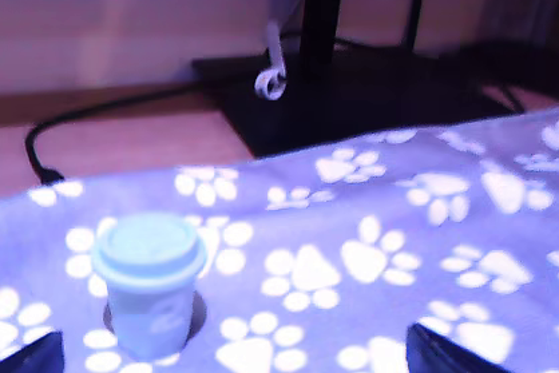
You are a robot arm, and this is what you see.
Suppose the cup seen at (x=151, y=257) gets flicked horizontally so it leaves the picture as soon as possible. Does it go left or right? -> left
After turning this image 90 degrees to the right, is the cup seen at (x=151, y=257) in the bottom or top half? -> top
